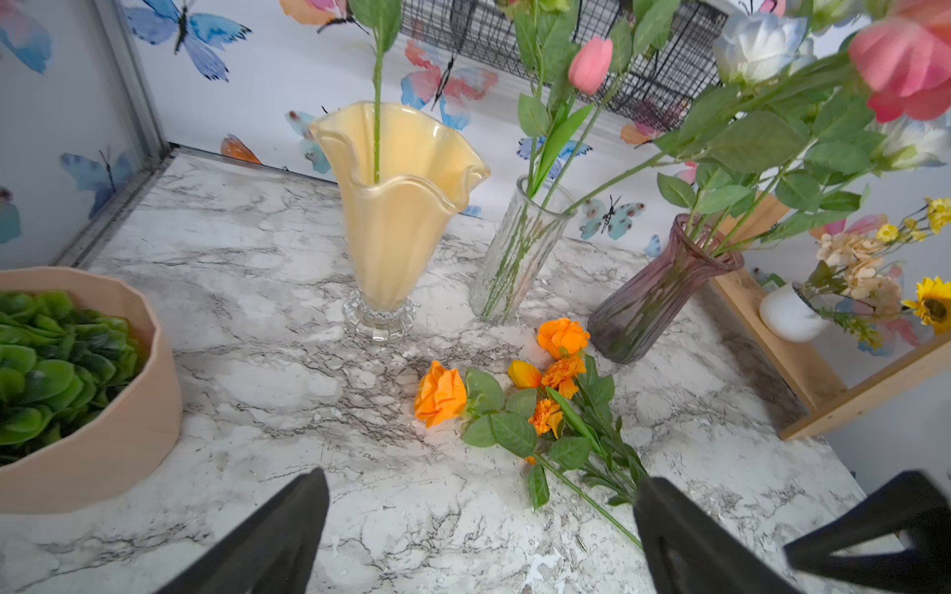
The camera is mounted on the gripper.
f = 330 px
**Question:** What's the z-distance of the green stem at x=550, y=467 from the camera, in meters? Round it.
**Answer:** 0.37 meters

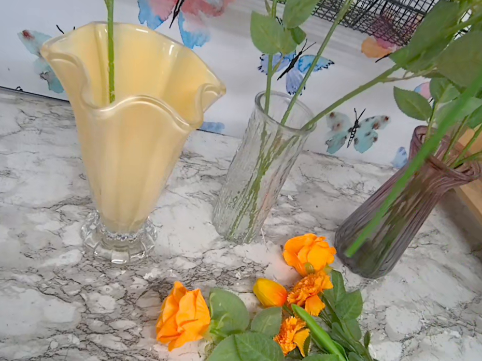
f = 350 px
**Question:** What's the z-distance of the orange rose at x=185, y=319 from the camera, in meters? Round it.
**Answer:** 0.36 meters

